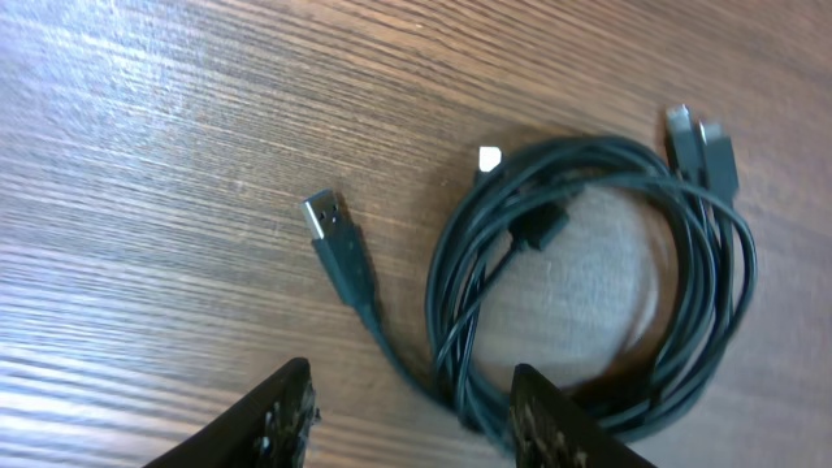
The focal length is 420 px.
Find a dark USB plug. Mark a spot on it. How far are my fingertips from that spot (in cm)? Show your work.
Where the fingertips would meet: at (412, 384), depth ≈ 9.5 cm
Dark USB plug: at (336, 234), depth ≈ 13.6 cm
Ahead = object depth − fingertip depth = 13.6 − 9.5 = 4.1 cm
Right of the fingertips ≈ -2.5 cm
Down from the fingertips ≈ -3.4 cm
Total distance = √(ahead² + right² + down²) = √(4.1² + (-2.5)² + (-3.4)²) = 5.9 cm
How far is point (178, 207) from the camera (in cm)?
13.5
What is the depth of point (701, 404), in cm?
19.0
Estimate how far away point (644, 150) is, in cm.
14.9
